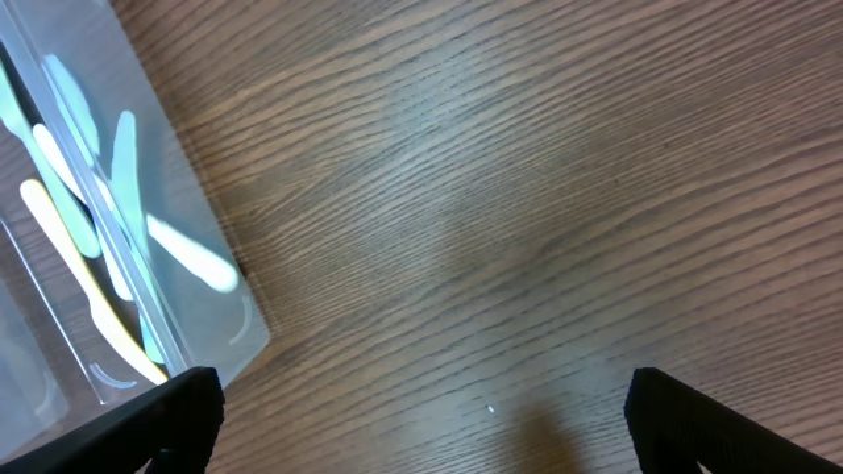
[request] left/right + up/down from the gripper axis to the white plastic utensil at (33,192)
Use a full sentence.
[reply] The alignment correction needed for the white plastic utensil at (33,192) in the gripper frame is 28.0 cm to the left and 2.8 cm down.
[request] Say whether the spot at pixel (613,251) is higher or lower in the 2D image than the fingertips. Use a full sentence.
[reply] The spot at pixel (613,251) is higher in the 2D image.
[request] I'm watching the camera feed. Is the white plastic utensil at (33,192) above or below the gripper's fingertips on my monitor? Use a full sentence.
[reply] In the 2D image, the white plastic utensil at (33,192) is above the gripper's fingertips.
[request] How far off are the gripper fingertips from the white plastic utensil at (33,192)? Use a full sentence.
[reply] The Euclidean distance from the gripper fingertips to the white plastic utensil at (33,192) is 35.5 cm.
